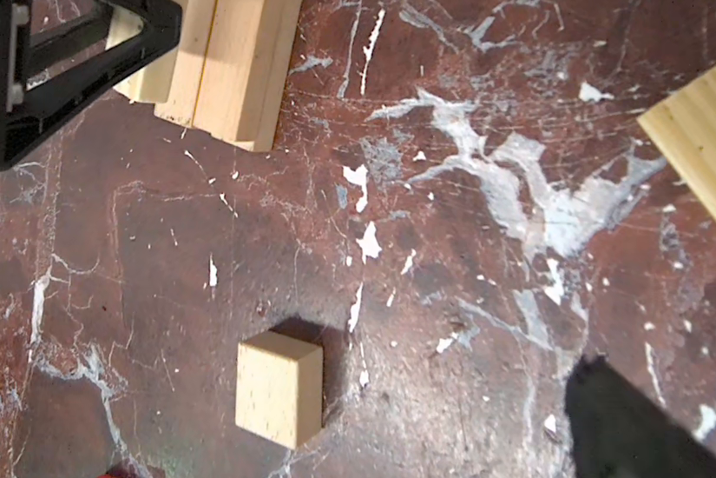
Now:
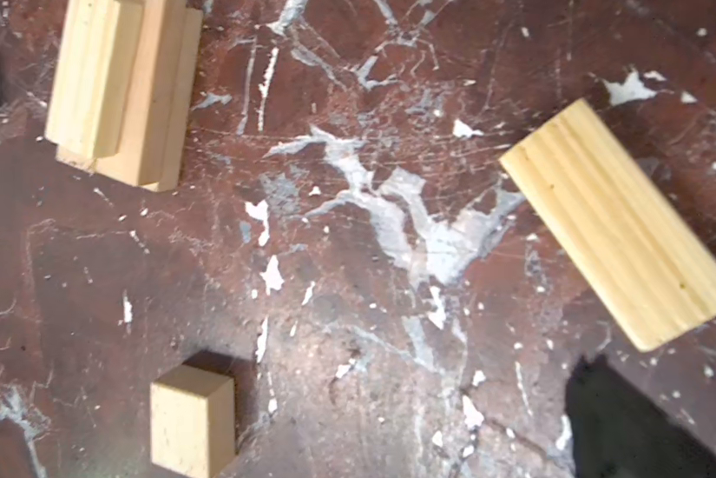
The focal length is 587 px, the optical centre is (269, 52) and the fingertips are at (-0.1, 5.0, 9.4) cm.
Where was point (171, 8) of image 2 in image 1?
out of view
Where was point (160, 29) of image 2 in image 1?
out of view
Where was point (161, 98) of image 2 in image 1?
[262, 55]
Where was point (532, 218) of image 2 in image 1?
[671, 188]
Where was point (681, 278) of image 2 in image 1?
out of view
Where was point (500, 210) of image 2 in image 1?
[632, 179]
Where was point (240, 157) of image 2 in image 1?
[339, 121]
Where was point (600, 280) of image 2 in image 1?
out of view
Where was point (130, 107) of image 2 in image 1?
[232, 61]
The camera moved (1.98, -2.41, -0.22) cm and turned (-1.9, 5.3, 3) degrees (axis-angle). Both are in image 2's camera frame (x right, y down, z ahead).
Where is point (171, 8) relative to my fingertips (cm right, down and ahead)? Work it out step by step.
Match in image 1: out of view, so can't triangulate
Depth by eye ≈ 24.0 cm
Right of the camera = (x - centre x) · depth / focal length = (171 - 269) · 24.0 / 587 = -4.0 cm
Down from the camera = (y - centre y) · depth / focal length = (8 - 52) · 24.0 / 587 = -1.8 cm
Offset = (right, down, depth) - fingertips = (-4.0, -1.8, 24.0) - (-0.1, 5.0, 9.4) = (-3.9, -6.8, 14.6) cm
Would closing now pinch that exact spot? no
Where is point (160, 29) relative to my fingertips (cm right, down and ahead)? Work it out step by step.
Match in image 1: out of view, so can't triangulate
Depth by eye ≈ 23.7 cm
Right of the camera = (x - centre x) · depth / focal length = (160 - 269) · 23.7 / 587 = -4.4 cm
Down from the camera = (y - centre y) · depth / focal length = (29 - 52) · 23.7 / 587 = -0.9 cm
Offset = (right, down, depth) - fingertips = (-4.4, -0.9, 23.7) - (-0.1, 5.0, 9.4) = (-4.3, -5.9, 14.3) cm
Would closing now pinch that exact spot? no
